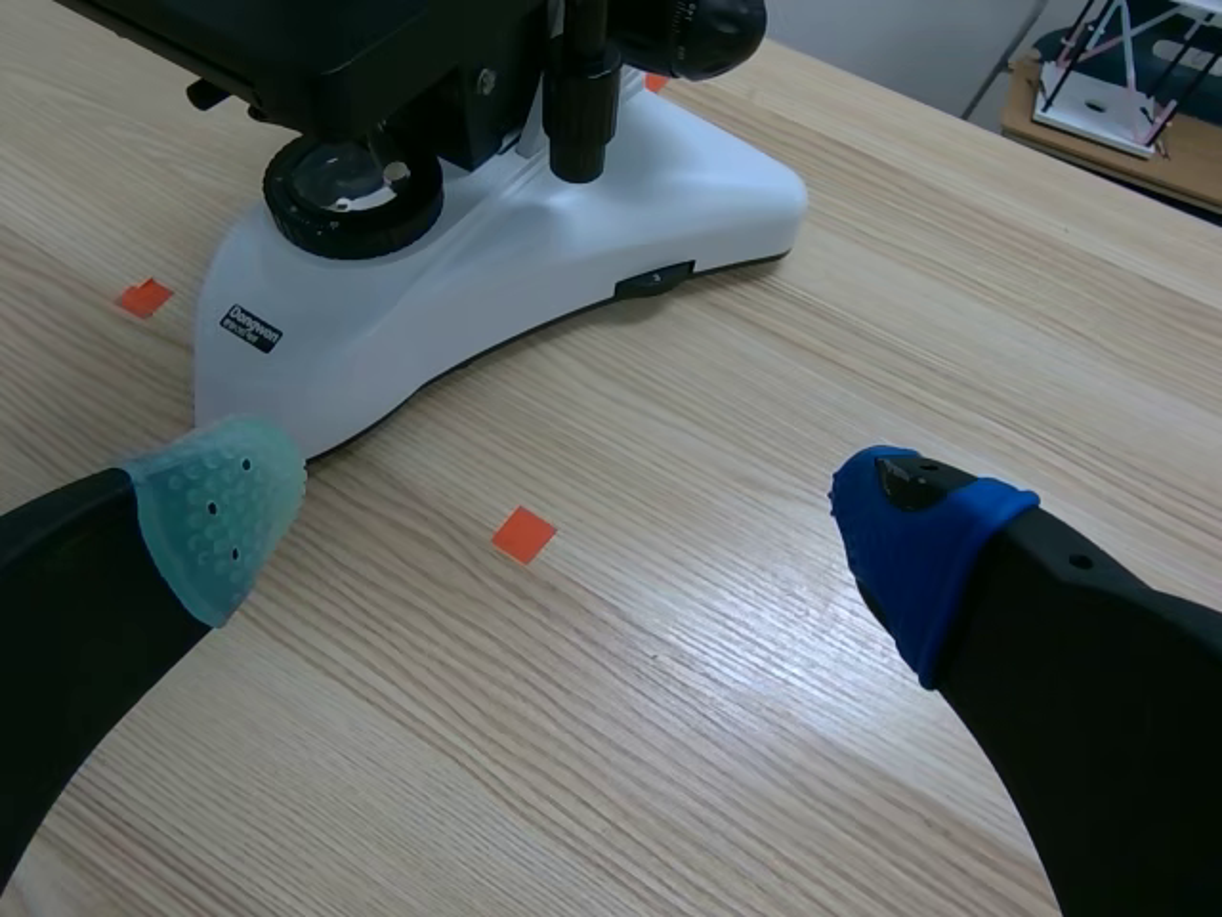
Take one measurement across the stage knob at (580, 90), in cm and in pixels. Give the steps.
Real size: about 2.6 cm
Edge pixels: (542, 88), (618, 93)
Apparent size = sqrt((618 - 542)^2 + (93 - 88)^2) = 76 px
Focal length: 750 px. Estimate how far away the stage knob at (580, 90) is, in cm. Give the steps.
Distance from the camera = focal length * real size / apparent size = 750 * 2.6 / 76 = 25.7 cm
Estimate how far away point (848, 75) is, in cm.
48.3
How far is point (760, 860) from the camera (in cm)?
24.9
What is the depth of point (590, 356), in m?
0.349
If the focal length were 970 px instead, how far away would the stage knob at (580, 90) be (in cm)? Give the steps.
Distance from the camera = focal length * real size / apparent size = 970 * 2.6 / 76 = 33.2 cm
